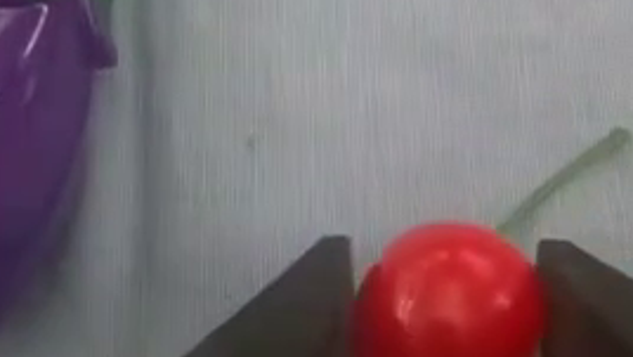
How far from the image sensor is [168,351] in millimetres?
113

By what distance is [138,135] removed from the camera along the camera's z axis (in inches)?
4.86

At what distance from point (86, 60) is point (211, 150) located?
0.02m

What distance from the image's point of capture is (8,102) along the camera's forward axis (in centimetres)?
9.9

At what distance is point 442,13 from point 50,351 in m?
0.08

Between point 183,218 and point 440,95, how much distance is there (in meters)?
0.04

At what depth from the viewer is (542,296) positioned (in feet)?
0.33

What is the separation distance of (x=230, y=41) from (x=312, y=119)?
0.065 ft

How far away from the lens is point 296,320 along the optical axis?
7.9 cm

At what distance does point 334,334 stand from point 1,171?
0.04 metres

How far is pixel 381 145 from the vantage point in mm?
120

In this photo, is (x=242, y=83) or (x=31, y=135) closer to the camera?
(x=31, y=135)

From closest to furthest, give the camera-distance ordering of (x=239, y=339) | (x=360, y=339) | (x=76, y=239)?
(x=239, y=339)
(x=360, y=339)
(x=76, y=239)

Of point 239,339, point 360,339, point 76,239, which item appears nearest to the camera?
point 239,339

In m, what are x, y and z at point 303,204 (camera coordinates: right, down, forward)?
(-0.002, 0.004, 0.118)

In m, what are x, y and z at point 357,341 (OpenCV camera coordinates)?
(0.005, 0.021, 0.098)

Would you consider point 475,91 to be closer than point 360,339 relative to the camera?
No

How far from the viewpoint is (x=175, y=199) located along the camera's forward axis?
0.12 metres

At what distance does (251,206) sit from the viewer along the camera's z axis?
0.12 meters

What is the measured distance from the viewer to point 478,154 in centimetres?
11.8

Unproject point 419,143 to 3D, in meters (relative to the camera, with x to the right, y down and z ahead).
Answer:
(0.016, -0.006, 0.120)

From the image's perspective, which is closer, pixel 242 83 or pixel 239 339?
pixel 239 339

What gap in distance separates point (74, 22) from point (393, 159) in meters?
0.05
